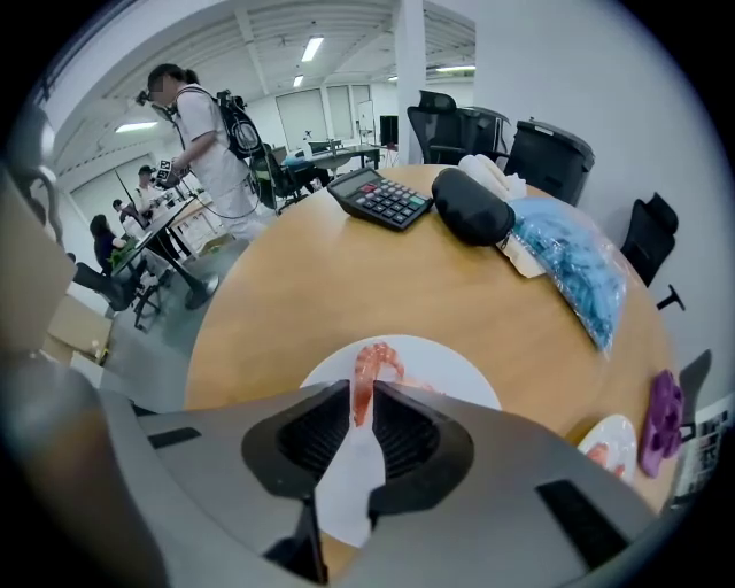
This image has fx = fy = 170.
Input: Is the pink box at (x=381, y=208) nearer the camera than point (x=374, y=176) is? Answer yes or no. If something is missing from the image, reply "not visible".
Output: not visible
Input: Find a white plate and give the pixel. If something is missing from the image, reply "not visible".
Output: (x=447, y=371)
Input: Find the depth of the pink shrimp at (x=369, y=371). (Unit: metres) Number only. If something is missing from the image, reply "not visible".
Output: 0.119
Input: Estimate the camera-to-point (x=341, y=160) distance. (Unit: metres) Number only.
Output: 1.572
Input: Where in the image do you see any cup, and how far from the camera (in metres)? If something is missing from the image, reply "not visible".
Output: not visible
